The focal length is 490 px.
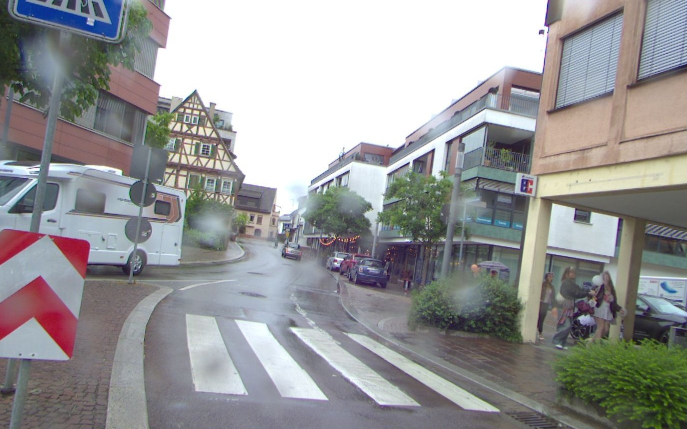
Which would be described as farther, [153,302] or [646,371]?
[153,302]

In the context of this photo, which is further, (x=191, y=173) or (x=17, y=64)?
(x=191, y=173)

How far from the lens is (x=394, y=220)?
2510 cm

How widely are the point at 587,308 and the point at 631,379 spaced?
208 inches

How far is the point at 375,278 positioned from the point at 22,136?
653 inches

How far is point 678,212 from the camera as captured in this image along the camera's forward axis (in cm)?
1025

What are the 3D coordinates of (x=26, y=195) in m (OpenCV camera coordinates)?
(-7.05, -0.41, 10.83)

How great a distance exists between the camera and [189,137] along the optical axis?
44946 mm

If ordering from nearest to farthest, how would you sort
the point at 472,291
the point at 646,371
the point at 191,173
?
the point at 646,371, the point at 472,291, the point at 191,173

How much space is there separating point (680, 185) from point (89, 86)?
968 cm

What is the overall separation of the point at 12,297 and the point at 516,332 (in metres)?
9.53

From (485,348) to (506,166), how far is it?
21.8 meters

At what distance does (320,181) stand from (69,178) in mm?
50209

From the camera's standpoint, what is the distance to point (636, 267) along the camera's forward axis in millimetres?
11564

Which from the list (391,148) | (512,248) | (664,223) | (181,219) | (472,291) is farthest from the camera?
(391,148)

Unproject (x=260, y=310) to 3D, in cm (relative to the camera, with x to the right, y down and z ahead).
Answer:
(-184, 204, 1073)

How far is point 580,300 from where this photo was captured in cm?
1048

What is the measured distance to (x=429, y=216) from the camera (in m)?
24.8

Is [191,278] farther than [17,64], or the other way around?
[191,278]

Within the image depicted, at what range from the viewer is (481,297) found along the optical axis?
10.6 m

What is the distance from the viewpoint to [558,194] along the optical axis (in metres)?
10.3

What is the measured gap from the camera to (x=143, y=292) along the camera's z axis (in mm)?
10265

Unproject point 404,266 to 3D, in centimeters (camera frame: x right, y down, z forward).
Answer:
(517, 432, 4243)
